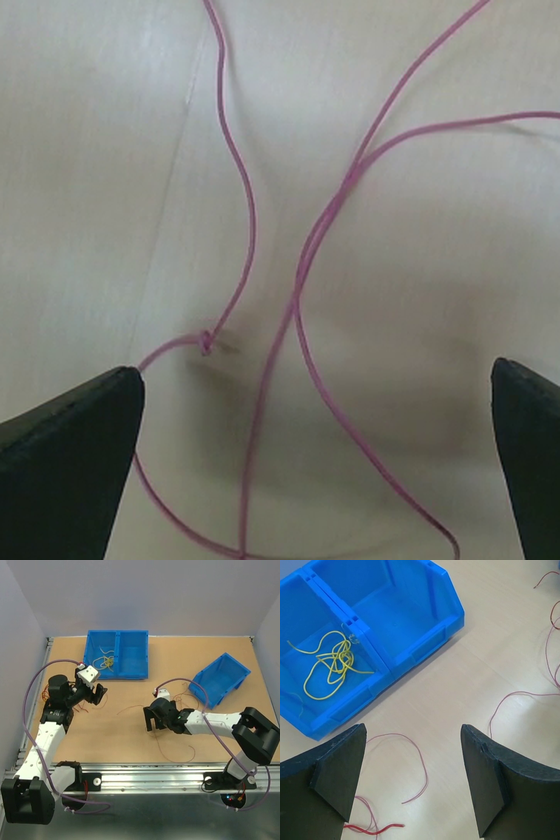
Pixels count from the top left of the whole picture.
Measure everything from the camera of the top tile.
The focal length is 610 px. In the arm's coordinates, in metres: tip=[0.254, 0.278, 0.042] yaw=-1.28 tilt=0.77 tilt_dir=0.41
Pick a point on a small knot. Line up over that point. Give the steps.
Small knot: pixel (206, 340)
Spot straight below the gripper: (325, 362)
Gap right in the image ~ -0.034 m
Gap up in the image ~ 0.006 m
Image right, in the arm's axes = (cos(yaw), sin(yaw)) = (cos(-1.28), sin(-1.28)) = (0.287, -0.958)
Image up, in the arm's axes = (-sin(yaw), cos(yaw)) = (0.958, 0.287)
Move = gap right * image right + gap up * image up = -0.034 * (0.287, -0.958) + 0.006 * (0.958, 0.287) = (-0.004, 0.034) m
Target = tip + move = (0.254, 0.278) + (-0.004, 0.034) = (0.250, 0.312) m
Length of the move = sqrt((-0.004)**2 + 0.034**2) = 0.034 m
Already lined up (within 0.02 m)? 0.034 >= 0.02, so no
